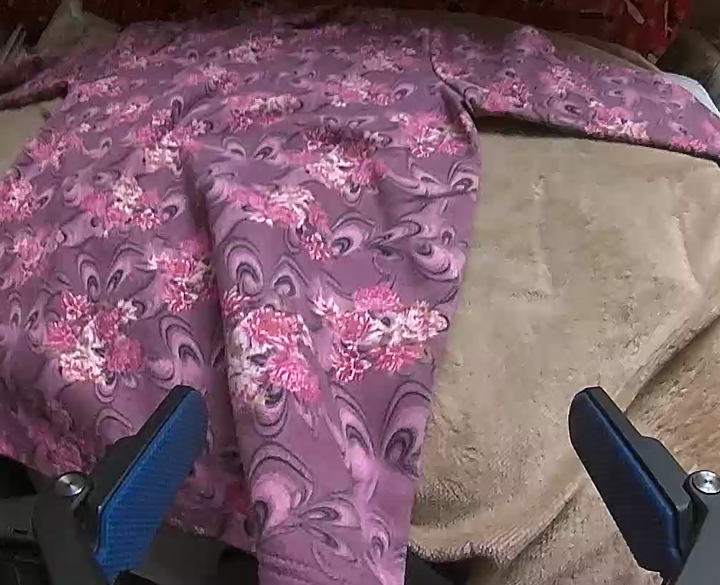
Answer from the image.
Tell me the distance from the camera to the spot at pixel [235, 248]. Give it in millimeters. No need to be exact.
216
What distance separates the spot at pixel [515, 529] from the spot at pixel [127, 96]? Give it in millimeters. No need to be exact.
476
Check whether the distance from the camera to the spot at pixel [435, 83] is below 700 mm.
Yes.
